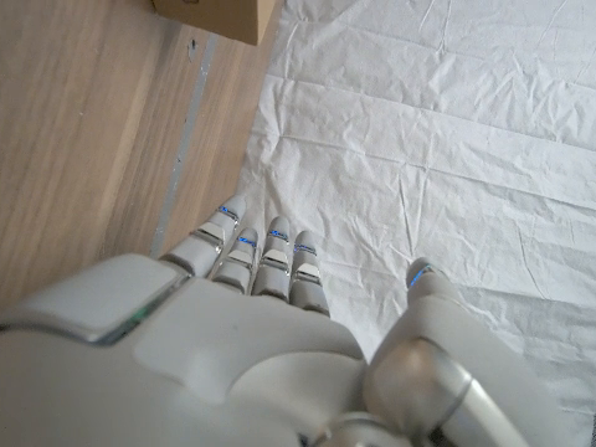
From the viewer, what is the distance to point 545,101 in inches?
22.31

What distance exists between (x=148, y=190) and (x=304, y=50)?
0.46 metres

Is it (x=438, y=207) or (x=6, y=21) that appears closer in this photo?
(x=6, y=21)

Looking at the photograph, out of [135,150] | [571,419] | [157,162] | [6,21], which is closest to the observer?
[6,21]

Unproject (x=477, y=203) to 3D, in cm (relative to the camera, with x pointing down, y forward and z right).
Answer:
(-3.9, 54.4, 36.9)

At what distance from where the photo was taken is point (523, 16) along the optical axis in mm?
572

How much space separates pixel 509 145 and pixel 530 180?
8.1 cm

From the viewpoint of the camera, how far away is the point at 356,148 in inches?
21.15

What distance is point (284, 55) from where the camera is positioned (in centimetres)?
55.2

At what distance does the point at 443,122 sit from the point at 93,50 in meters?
0.58

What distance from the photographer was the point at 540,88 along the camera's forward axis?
567mm

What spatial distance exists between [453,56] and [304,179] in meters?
0.40

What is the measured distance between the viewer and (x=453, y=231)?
21.16 inches

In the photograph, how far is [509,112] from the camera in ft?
1.84

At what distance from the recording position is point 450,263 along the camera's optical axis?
0.53 meters

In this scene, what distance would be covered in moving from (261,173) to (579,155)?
0.68m

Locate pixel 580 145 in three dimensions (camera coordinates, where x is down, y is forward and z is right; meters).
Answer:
(-0.156, 0.566, 0.615)

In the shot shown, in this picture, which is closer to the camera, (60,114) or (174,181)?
(60,114)

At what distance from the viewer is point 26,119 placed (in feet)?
0.39

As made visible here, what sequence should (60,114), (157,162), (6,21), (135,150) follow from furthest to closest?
(157,162) > (135,150) > (60,114) > (6,21)

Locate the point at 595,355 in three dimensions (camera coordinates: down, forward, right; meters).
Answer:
(0.261, 0.545, 0.636)

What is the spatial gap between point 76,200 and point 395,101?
551mm

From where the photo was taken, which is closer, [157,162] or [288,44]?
[157,162]
